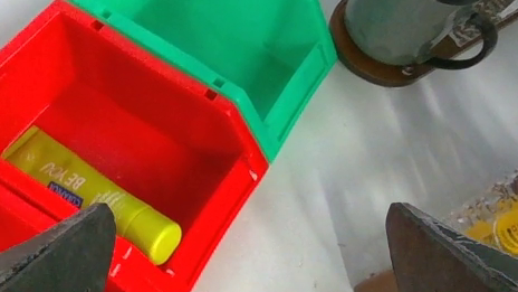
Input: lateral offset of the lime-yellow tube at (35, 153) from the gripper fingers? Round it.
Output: Around 0.15 m to the left.
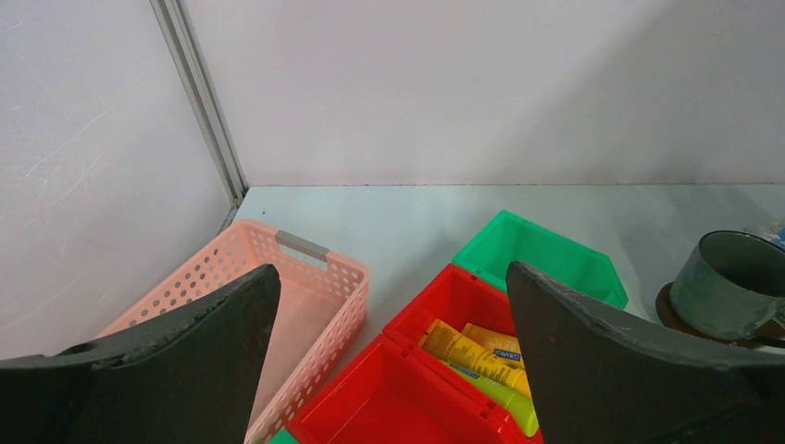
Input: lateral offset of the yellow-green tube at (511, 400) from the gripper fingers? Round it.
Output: Around 0.11 m to the right.
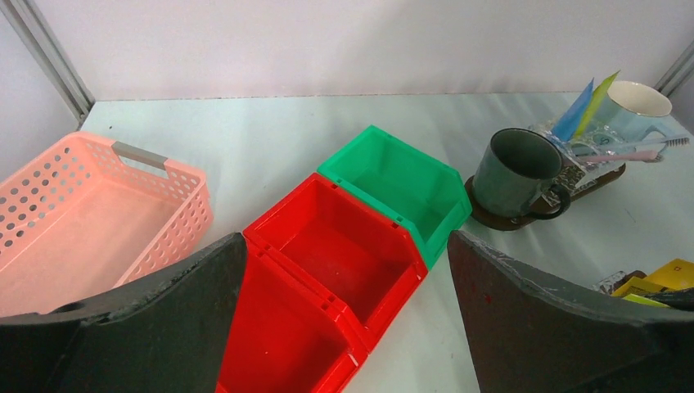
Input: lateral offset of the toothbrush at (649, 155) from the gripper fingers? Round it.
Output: Around 0.34 m to the right.
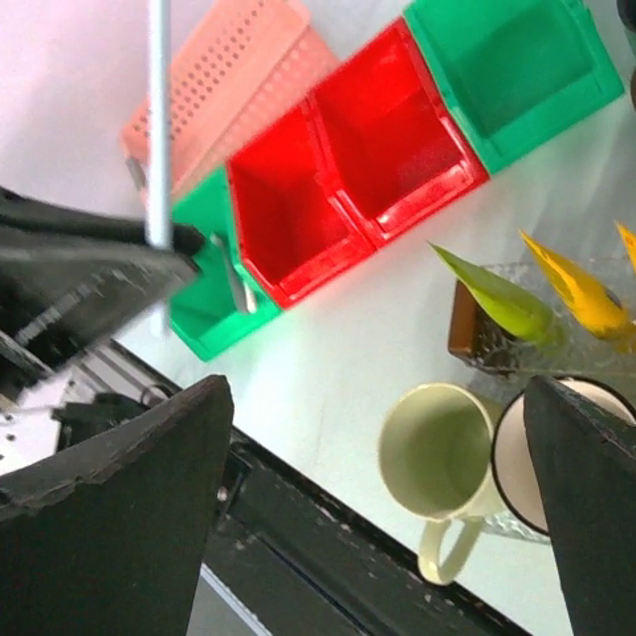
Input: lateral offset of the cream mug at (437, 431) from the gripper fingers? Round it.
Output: Around 0.04 m to the right.
